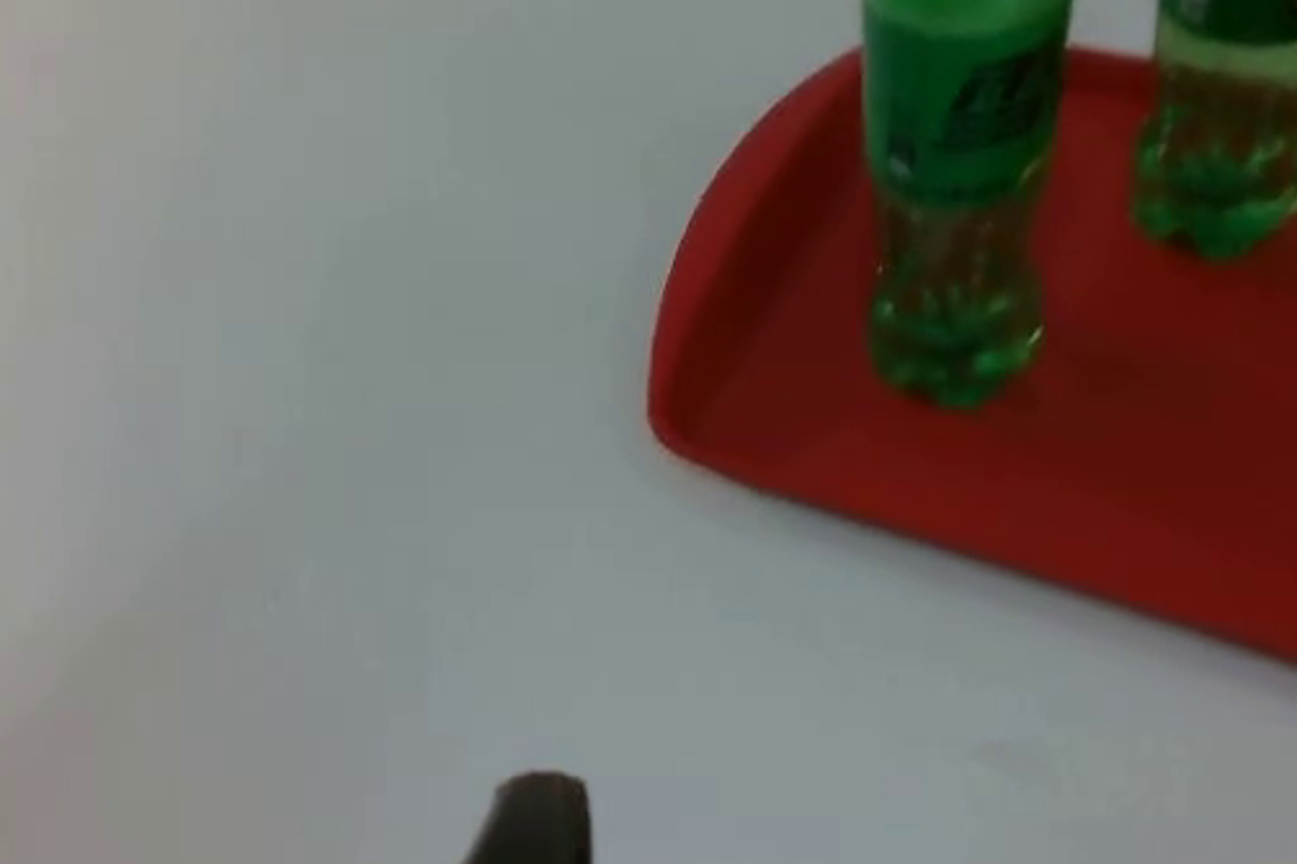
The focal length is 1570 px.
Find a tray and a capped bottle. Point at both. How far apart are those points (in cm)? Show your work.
Tray: at (1215, 455), depth ~ 52.4 cm
Capped bottle: at (960, 122), depth ~ 45.7 cm
Offset across the image ~ 13.9 cm
Depth offset = 52.4 - 45.7 = 6.7 cm
Total distance = sqrt(offset across the image**2 + depth offset**2) = sqrt(13.9**2 + 6.7**2) = 15.4 cm
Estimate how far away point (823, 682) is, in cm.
49.2
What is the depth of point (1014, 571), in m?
0.508
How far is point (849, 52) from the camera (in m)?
0.658
